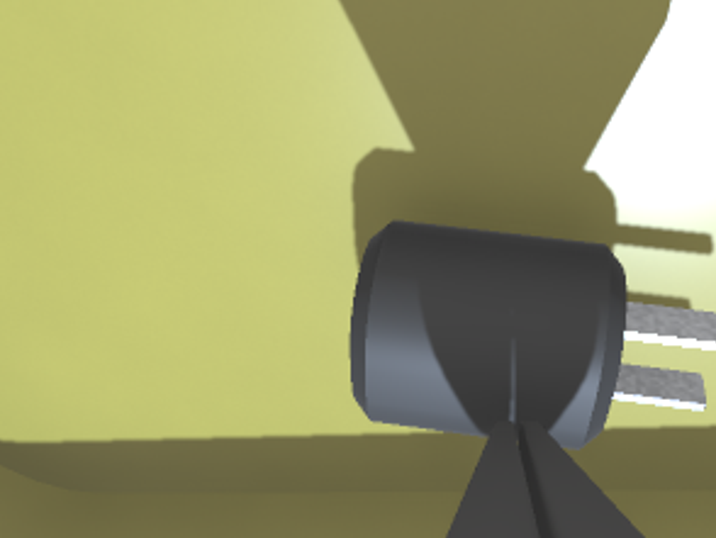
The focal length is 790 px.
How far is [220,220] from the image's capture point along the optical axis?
13.1cm

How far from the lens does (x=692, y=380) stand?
115mm

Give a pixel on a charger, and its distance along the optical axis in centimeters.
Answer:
(510, 334), 10.1 centimeters

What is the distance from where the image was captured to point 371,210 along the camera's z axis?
123 mm

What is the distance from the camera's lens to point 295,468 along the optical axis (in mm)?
173

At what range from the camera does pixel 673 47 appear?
0.316 ft

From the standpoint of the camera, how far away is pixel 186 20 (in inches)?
4.32
